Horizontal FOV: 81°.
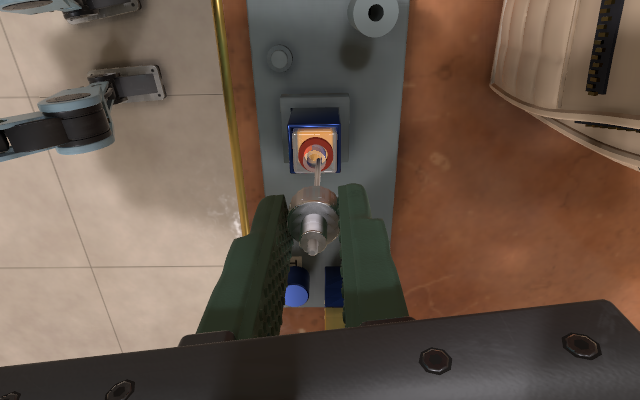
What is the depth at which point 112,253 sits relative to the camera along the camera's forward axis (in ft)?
4.303

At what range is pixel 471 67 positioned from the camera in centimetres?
27.9

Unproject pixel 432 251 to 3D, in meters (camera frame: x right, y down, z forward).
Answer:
(0.107, 0.049, 0.355)

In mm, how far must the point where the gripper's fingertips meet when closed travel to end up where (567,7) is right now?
148

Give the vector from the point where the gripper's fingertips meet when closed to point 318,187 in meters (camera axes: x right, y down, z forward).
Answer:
(0.001, -0.009, -0.005)

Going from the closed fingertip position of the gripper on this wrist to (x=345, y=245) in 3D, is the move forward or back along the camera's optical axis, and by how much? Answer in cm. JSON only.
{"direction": "back", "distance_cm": 4.3}

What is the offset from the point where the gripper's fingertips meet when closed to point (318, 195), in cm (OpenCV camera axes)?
(0.1, -0.6, -1.1)

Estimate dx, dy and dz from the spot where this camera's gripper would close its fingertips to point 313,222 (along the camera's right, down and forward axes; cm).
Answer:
(0.0, 0.4, -1.8)

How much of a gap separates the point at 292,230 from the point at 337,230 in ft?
0.057

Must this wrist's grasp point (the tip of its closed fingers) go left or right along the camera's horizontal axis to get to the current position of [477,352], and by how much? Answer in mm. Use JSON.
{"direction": "right", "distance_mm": 26}

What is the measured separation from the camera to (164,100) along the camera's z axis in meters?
1.067

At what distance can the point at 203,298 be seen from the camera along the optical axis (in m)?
1.401

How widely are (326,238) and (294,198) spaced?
25mm

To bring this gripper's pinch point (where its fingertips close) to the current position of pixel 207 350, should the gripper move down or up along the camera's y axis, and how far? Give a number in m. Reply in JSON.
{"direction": "down", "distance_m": 0.022}

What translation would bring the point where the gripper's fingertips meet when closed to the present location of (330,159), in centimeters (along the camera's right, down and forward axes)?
(0.8, -2.9, 7.8)

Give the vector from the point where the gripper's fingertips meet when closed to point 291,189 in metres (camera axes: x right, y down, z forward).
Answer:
(-0.022, -0.013, 0.161)

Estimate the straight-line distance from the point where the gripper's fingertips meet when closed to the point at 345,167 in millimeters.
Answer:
156

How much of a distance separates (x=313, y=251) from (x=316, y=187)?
3.1cm

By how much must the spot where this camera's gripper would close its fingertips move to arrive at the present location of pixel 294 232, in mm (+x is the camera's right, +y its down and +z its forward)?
(-8, 8, -8)

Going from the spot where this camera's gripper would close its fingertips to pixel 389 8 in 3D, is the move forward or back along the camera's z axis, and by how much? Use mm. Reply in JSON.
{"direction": "forward", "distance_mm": 45}
